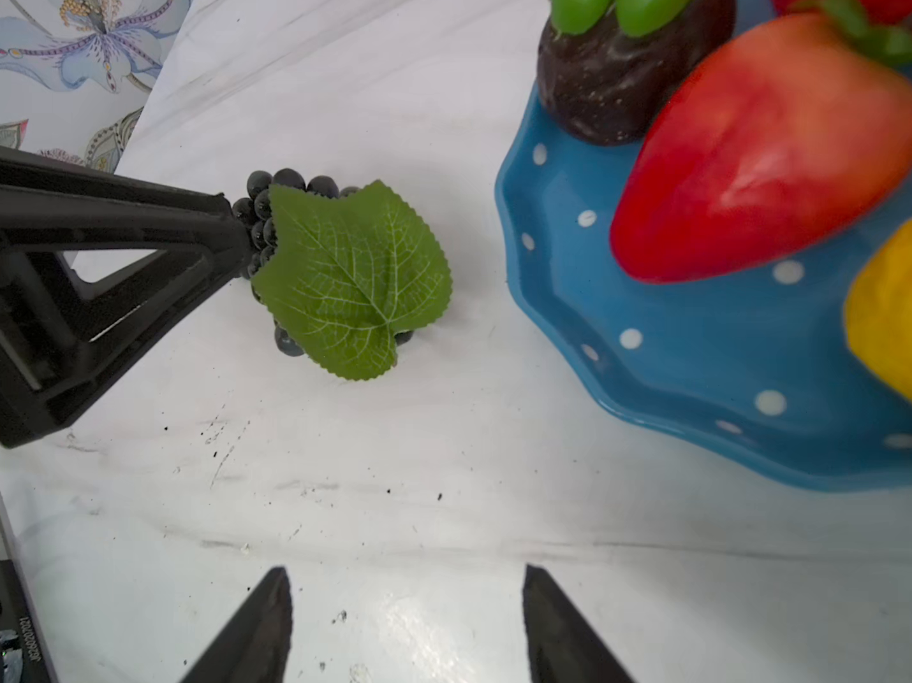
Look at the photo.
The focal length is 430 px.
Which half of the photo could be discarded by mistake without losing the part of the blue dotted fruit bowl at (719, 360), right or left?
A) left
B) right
A
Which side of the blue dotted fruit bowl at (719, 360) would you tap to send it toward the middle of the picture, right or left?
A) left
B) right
B
